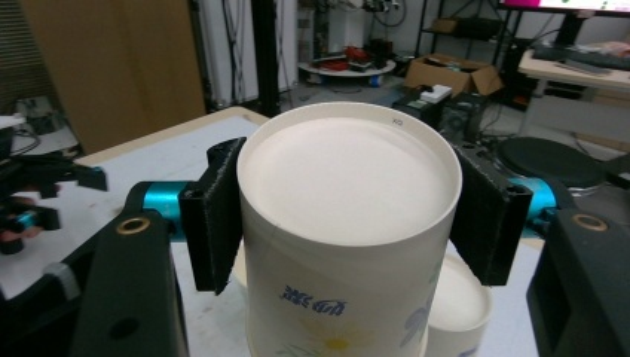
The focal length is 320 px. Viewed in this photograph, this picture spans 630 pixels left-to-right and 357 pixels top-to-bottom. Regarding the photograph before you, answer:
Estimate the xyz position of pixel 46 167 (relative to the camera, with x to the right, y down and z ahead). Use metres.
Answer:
(-0.304, -0.013, 0.364)

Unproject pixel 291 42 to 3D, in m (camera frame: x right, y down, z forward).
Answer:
(-0.172, -1.052, 2.480)

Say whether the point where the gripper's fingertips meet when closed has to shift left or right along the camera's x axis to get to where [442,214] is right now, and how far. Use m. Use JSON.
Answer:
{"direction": "right", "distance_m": 0.022}

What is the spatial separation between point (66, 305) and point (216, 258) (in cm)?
3.1

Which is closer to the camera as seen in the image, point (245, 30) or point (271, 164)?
point (271, 164)

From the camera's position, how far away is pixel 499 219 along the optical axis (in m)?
0.077

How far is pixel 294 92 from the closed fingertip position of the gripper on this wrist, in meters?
2.752

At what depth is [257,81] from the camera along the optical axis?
5.055ft

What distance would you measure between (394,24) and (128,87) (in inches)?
102.48

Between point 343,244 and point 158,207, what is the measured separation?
49 millimetres

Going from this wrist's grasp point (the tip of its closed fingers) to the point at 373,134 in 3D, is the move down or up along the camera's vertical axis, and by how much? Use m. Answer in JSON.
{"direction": "up", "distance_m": 0.022}

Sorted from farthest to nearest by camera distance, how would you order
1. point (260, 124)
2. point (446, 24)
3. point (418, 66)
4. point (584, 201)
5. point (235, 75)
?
point (446, 24) > point (418, 66) > point (584, 201) > point (235, 75) > point (260, 124)

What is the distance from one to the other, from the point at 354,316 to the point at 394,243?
0.025m

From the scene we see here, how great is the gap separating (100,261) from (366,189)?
0.202 ft

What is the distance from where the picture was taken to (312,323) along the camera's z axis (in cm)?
8.5

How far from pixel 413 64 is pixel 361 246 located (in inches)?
111.25

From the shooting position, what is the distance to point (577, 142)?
80.01 inches

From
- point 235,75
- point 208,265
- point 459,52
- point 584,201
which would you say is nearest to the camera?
point 208,265

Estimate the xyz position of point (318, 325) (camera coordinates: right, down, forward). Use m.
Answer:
(0.001, 0.039, 0.085)

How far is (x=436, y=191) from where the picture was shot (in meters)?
0.086

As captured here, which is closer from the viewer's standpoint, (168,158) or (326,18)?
(168,158)

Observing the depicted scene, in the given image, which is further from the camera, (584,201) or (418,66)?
(418,66)

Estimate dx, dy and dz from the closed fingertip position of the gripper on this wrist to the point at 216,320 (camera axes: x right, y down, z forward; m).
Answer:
(-0.112, 0.140, 0.223)

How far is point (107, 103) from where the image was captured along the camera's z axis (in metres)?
1.656

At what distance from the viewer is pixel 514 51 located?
8.325ft

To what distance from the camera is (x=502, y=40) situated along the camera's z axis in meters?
2.737

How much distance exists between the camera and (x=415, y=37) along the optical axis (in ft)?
10.574
